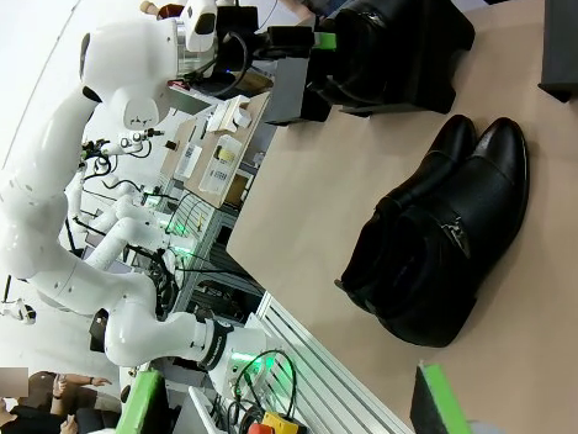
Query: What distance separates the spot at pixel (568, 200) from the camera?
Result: That's 38.6 cm.
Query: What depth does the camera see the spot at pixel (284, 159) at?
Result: Roughly 110.6 cm.
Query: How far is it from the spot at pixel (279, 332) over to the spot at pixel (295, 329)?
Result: Straight line: 7.2 cm.
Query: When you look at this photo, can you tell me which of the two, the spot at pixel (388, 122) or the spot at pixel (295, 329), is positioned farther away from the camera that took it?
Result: The spot at pixel (295, 329), it's more distant.
